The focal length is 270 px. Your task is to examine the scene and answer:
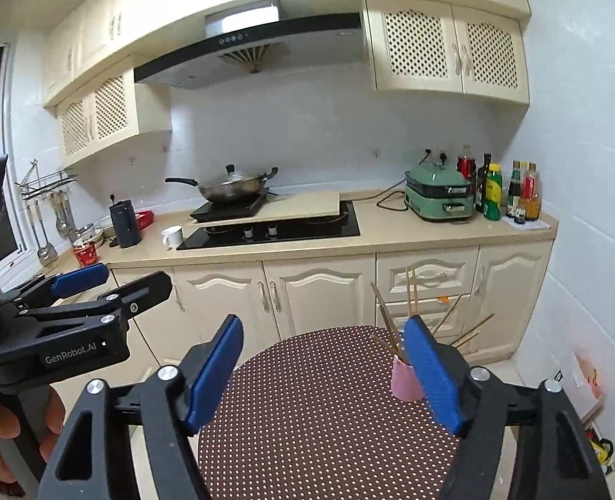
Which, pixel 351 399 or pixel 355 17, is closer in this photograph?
pixel 351 399

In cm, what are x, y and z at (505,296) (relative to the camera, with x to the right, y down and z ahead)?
(85.2, 20.5, 94.4)

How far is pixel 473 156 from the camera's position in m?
1.131

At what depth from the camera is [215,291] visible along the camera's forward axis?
1.048 metres

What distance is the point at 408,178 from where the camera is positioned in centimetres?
113.2

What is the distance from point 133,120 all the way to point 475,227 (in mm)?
1589

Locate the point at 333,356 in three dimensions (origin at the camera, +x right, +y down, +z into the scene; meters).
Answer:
(0.056, 0.240, 0.581)

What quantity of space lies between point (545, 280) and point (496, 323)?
0.311m

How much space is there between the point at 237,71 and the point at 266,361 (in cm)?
127.6

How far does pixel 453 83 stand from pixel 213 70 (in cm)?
103.0

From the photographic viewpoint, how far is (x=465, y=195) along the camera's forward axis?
0.904 m

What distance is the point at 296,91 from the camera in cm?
120.1

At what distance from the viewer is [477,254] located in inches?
34.45

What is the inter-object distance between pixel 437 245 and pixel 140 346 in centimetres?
149.9

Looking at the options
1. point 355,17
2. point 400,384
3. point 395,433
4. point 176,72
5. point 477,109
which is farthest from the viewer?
point 477,109

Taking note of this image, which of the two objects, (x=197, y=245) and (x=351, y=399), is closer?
(x=351, y=399)

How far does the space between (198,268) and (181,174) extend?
2.399 ft

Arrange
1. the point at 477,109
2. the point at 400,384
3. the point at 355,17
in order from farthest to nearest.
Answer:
the point at 477,109 > the point at 355,17 > the point at 400,384

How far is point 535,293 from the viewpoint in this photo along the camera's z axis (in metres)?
0.921

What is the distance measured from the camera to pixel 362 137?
126.7 centimetres

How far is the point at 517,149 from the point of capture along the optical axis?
0.990 meters

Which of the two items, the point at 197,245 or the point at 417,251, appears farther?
the point at 197,245

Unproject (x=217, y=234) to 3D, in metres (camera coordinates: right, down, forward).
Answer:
(-0.389, -0.066, 1.146)
